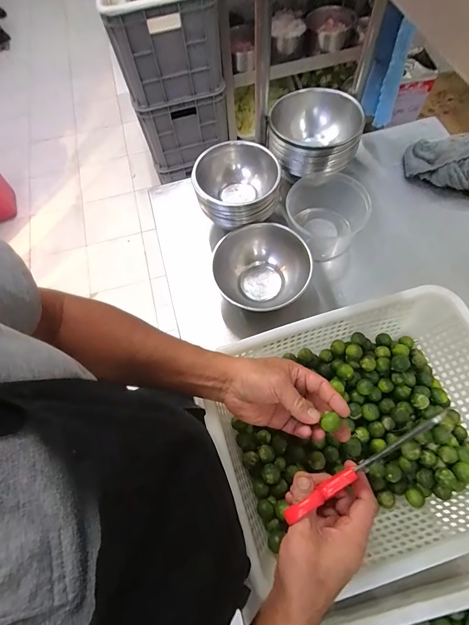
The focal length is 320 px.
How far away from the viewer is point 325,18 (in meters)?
1.330

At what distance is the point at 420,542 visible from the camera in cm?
37.3

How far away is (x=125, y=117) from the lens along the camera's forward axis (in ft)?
7.267

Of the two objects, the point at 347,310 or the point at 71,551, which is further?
the point at 347,310

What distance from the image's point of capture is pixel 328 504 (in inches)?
14.22

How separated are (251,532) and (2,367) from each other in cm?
32.5

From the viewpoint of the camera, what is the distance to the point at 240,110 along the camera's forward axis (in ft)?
5.287

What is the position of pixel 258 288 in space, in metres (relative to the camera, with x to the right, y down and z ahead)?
(0.045, -0.045, 0.611)

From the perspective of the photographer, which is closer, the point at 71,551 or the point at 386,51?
the point at 71,551

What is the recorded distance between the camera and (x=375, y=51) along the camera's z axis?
0.551 m

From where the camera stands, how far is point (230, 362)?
39.2 centimetres

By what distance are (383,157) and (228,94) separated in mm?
810

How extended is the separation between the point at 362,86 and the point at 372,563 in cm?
75.1

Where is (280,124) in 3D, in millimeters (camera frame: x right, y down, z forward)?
(94, -382, 656)

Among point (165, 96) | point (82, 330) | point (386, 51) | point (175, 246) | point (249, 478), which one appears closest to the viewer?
point (82, 330)

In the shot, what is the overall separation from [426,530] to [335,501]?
138 millimetres

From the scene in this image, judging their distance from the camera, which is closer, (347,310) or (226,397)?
(226,397)

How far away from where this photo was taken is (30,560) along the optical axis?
0.158 metres

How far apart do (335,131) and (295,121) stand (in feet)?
0.272

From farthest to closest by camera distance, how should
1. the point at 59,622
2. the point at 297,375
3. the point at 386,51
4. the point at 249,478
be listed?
the point at 386,51 → the point at 249,478 → the point at 297,375 → the point at 59,622

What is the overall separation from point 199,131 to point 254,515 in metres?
1.436

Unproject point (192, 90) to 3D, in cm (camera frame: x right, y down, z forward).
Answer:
(-15.9, -84.3, 122.7)

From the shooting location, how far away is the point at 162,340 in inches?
15.28
